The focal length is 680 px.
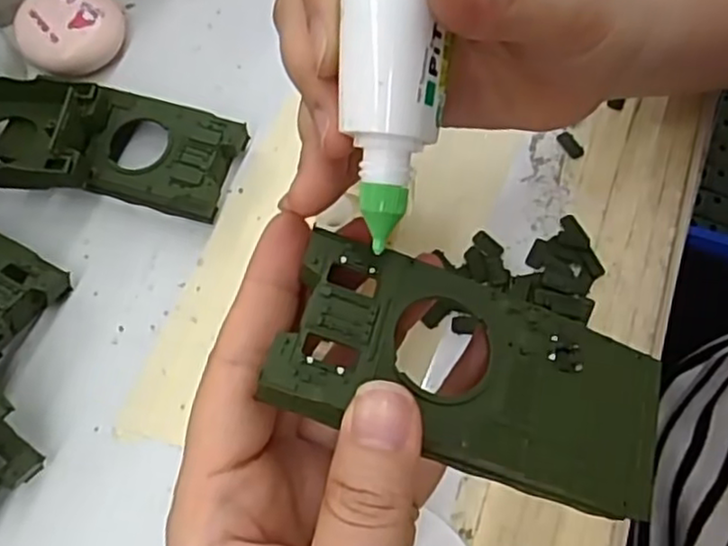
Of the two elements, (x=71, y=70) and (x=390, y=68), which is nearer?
(x=390, y=68)

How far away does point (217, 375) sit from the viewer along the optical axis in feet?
0.558

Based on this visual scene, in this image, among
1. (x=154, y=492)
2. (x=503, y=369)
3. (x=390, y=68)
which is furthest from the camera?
(x=154, y=492)

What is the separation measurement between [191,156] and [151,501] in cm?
14.1

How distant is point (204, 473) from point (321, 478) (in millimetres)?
38

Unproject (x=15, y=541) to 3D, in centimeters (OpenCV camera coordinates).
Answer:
(-13.0, 10.0, 26.0)

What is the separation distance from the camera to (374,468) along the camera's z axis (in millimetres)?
152

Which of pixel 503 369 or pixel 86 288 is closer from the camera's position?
pixel 503 369

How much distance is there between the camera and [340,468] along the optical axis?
155 mm

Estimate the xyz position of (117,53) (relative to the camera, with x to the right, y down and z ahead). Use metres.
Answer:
(-0.118, -0.105, 0.329)

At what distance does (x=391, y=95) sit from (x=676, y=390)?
32.0 cm

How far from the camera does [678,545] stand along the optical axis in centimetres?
30.2

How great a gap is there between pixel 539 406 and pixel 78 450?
0.188 m

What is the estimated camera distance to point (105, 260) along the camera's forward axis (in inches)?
11.78

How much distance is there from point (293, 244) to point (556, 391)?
79 millimetres

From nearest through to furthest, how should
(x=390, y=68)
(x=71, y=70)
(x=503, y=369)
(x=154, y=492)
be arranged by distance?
(x=390, y=68) → (x=503, y=369) → (x=154, y=492) → (x=71, y=70)

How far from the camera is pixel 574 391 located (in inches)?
6.99

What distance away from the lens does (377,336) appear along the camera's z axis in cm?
17.0

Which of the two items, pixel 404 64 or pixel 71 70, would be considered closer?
pixel 404 64

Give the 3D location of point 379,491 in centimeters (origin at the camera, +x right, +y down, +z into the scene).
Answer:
(0.3, 4.8, 15.1)

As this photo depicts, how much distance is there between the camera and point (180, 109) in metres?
0.306

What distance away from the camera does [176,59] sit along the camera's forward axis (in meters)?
0.338

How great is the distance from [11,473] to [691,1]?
28.4 centimetres
